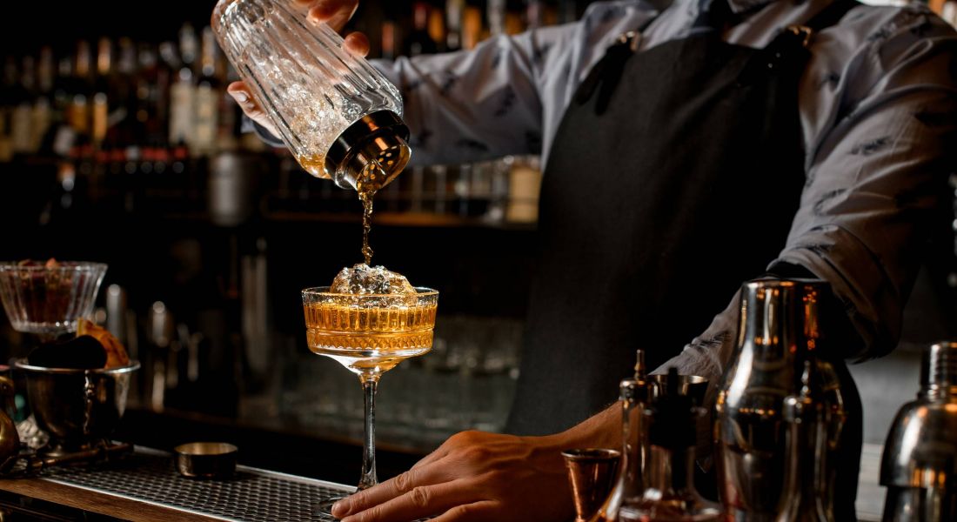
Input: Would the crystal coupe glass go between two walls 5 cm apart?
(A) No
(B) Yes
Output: (A)
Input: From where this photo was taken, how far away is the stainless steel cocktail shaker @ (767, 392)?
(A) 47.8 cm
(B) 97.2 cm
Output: (B)
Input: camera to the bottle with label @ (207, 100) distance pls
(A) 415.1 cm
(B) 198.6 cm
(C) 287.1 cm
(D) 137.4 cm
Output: (C)
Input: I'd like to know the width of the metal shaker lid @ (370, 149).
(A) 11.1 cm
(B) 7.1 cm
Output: (B)
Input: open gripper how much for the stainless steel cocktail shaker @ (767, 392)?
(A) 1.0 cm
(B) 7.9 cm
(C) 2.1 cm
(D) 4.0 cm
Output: (B)
